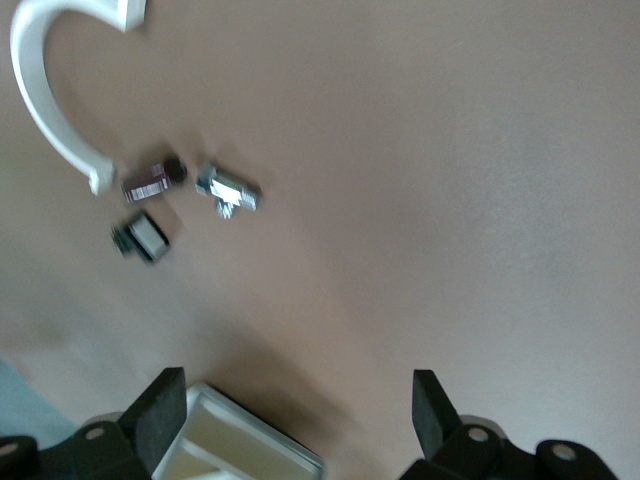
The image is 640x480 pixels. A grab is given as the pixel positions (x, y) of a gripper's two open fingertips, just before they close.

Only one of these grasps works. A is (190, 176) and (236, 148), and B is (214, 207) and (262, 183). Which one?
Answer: B

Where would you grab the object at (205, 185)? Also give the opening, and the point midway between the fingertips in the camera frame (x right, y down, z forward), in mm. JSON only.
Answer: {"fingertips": [[205, 208], [255, 168]], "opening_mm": 79, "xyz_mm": [-90, -52, 372]}

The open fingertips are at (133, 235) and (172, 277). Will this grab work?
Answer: No

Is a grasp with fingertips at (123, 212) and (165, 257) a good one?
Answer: Yes

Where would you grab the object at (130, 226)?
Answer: [[124, 208], [170, 257]]

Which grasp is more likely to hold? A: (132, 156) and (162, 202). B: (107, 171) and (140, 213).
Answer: A

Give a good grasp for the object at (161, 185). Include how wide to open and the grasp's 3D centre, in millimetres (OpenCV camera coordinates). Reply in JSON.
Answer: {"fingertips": [[145, 155], [170, 195]], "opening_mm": 45, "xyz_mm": [-162, -67, 379]}

